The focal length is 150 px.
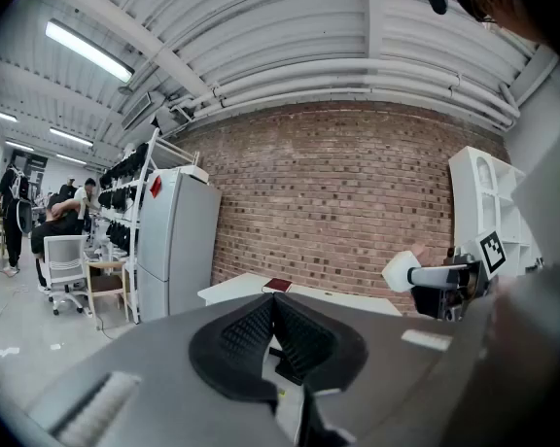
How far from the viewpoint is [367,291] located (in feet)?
3.37

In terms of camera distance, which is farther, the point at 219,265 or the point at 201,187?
the point at 219,265

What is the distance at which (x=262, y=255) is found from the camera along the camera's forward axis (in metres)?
1.31

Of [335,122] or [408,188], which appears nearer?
[408,188]

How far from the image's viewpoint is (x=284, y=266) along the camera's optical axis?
4.069 ft

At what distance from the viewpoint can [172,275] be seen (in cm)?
94.7

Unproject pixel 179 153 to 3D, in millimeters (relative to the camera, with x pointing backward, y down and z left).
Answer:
(-1497, -882, 1247)

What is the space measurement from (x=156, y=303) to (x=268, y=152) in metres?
1.74

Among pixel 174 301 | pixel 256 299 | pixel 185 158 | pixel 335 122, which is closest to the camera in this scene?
pixel 256 299

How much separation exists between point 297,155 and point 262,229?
0.77 m

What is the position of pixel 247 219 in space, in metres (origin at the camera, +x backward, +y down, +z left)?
(-1.388, -0.042, 0.314)

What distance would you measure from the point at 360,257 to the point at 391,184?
26.06 inches

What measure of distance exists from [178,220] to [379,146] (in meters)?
1.80

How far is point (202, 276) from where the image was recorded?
1.27 m

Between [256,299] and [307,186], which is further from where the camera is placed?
[307,186]

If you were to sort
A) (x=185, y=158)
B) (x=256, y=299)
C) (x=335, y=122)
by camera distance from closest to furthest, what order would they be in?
1. (x=256, y=299)
2. (x=335, y=122)
3. (x=185, y=158)

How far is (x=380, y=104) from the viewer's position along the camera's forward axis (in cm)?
109.8

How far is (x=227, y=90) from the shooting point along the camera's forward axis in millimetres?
1153

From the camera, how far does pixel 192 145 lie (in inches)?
70.89

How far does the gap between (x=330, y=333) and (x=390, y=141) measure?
162.0 centimetres

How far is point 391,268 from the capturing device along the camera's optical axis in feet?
0.67

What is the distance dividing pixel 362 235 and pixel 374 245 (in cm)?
12.9

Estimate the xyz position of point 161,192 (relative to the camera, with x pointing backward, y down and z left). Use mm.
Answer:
(-939, -239, 919)
